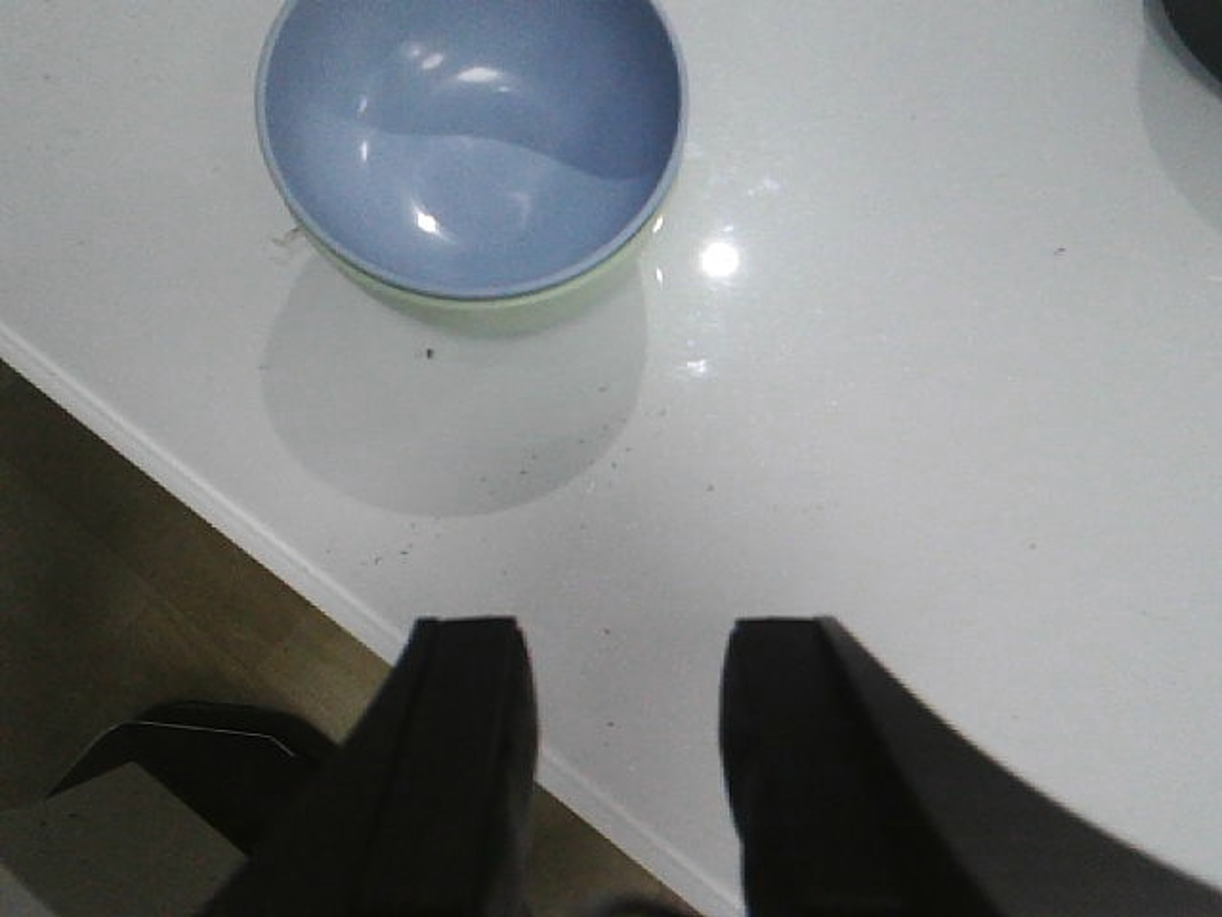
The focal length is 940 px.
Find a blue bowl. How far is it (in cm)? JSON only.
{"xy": [472, 148], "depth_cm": 36.3}
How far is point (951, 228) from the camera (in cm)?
37.2
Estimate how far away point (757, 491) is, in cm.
33.0
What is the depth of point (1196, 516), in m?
0.33
